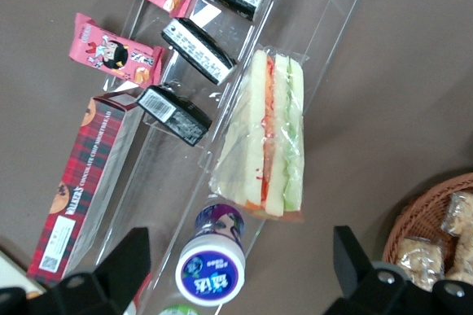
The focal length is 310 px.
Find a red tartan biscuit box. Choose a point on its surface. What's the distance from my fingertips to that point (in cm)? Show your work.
Where the fingertips would meet: pixel (244, 229), depth: about 15.5 cm
Red tartan biscuit box: pixel (112, 116), depth: about 34.4 cm
Forward = object depth - fingertip depth = 34.4 - 15.5 = 18.9 cm
Right of the fingertips: about -15.7 cm
Down from the fingertips: about -5.9 cm
Total distance = sqrt(forward^2 + right^2 + down^2) = sqrt(18.9^2 + (-15.7)^2 + (-5.9)^2) = 25.3 cm
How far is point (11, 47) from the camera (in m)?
0.435
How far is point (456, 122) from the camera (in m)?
0.471
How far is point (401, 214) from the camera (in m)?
0.478
